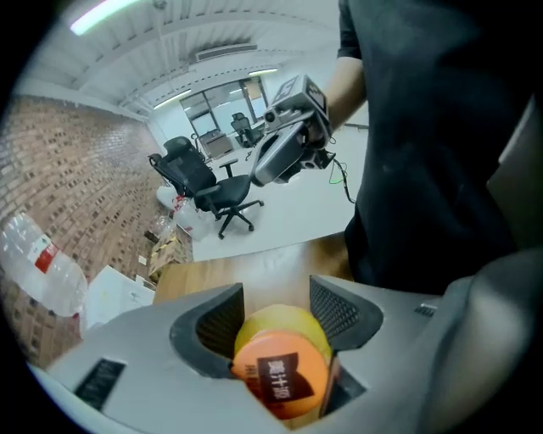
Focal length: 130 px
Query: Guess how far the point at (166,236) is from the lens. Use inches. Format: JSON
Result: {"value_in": 50.4}
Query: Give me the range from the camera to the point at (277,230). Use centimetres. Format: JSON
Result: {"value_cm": 136.5}
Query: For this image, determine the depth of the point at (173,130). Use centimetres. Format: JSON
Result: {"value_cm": 259.6}
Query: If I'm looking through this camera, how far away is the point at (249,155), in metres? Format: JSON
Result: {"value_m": 3.213}
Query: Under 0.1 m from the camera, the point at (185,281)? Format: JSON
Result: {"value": false}
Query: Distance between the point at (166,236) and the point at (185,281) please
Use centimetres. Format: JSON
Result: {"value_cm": 144.1}
